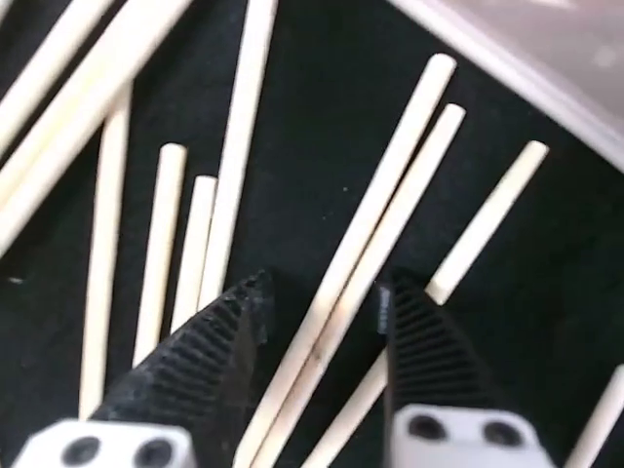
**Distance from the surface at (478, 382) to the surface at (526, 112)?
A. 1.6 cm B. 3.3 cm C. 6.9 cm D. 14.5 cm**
C

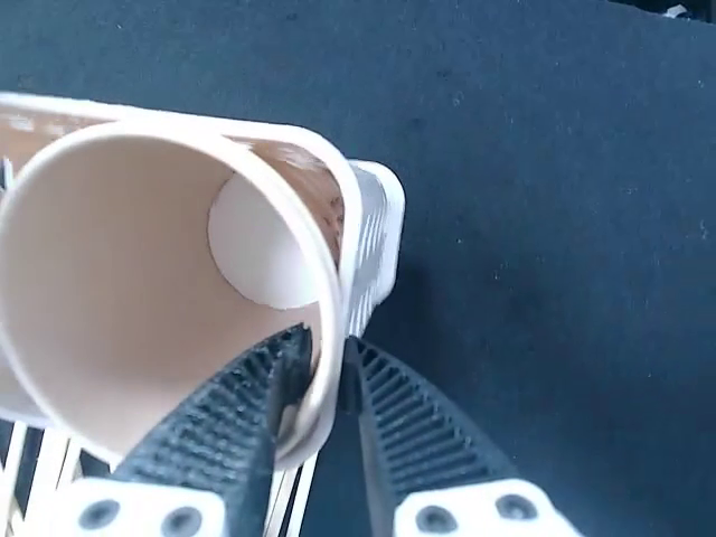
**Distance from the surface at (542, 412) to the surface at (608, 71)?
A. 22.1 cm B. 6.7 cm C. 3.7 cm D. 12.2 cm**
A

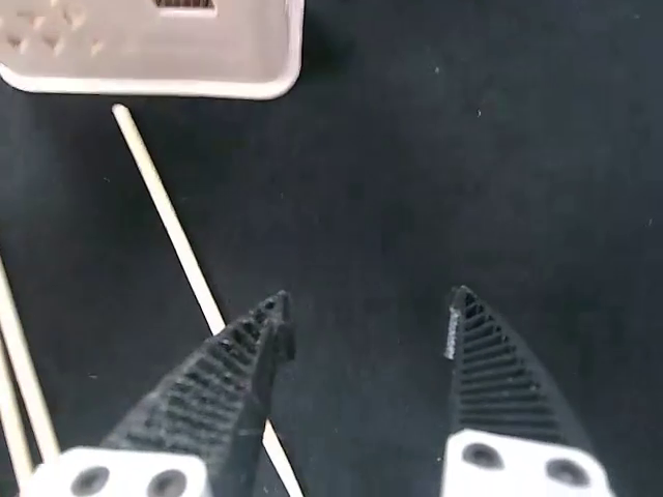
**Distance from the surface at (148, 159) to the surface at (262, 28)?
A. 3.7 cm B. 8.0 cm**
B

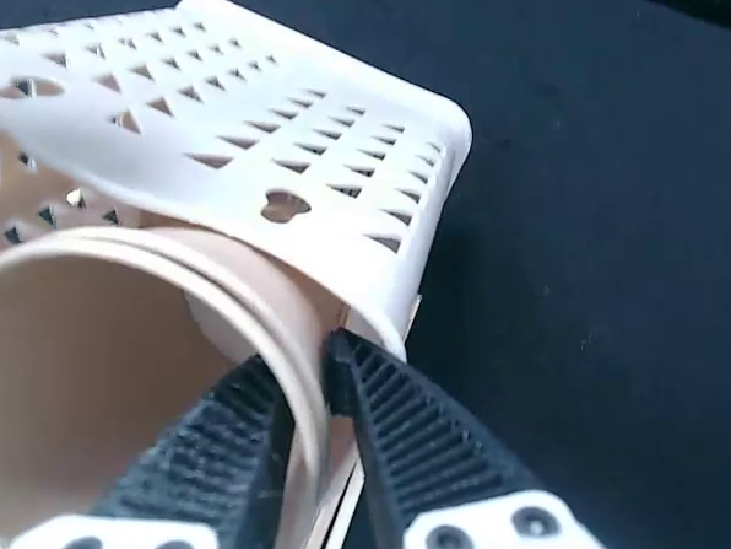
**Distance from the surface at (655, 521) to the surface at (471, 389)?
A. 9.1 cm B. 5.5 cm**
A

